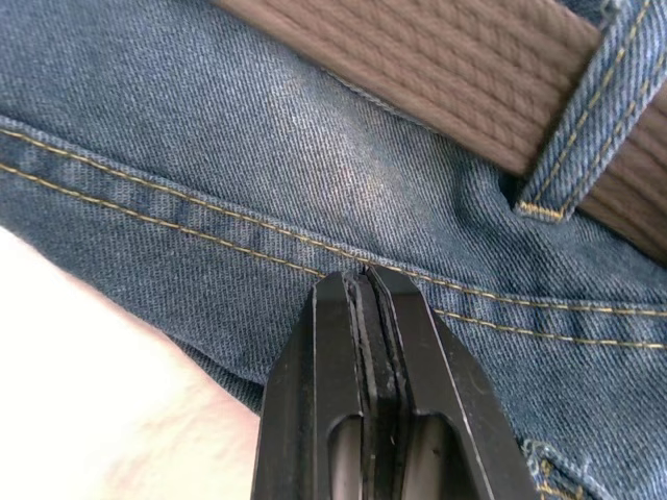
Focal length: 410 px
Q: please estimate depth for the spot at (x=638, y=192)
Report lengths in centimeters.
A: Around 9.2 cm.
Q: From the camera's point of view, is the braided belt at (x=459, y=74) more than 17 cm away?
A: No.
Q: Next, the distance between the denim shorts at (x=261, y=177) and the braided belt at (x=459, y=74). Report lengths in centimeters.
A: Around 5.1 cm.
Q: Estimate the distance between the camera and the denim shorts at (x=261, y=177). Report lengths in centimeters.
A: Around 9.6 cm.
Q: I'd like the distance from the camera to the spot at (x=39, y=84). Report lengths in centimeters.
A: Around 9.1 cm.
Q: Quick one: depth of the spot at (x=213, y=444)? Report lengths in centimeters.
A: Around 10.4 cm.
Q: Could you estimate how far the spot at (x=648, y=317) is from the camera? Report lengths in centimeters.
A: Around 9.2 cm.
